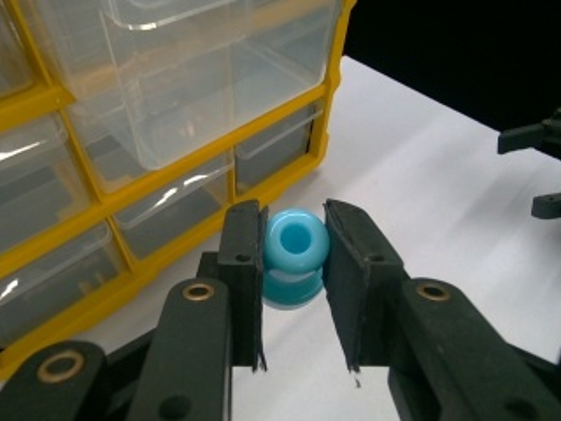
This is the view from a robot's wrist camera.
(1) Is the small blue spool at (x=297, y=258) farther from the camera than pixel (x=425, y=37), or is it the other way around?
Solution: pixel (x=425, y=37)
(2) Is pixel (x=9, y=95) farther from the camera than pixel (x=2, y=292), or is it the other way around?
Solution: pixel (x=2, y=292)
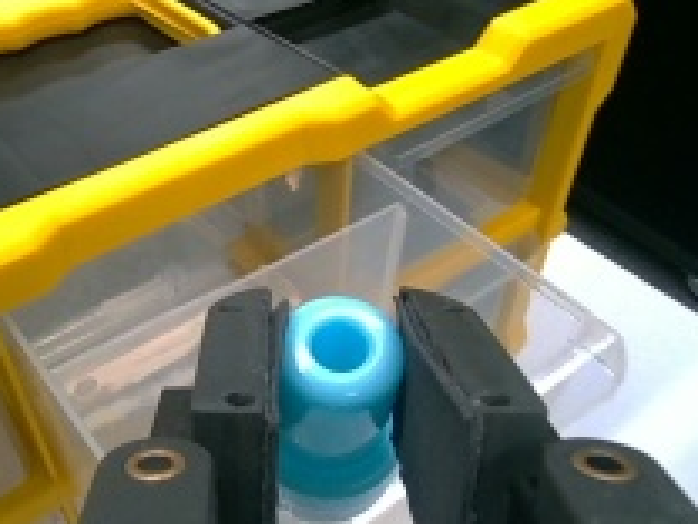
(3) Is the small blue spool at (x=337, y=401) farther from the camera than pixel (x=142, y=179), or is it the other way around?
Solution: pixel (x=142, y=179)
(4) Is pixel (x=156, y=213) farther from the camera than pixel (x=541, y=129), or is it the other way around?
Solution: pixel (x=541, y=129)
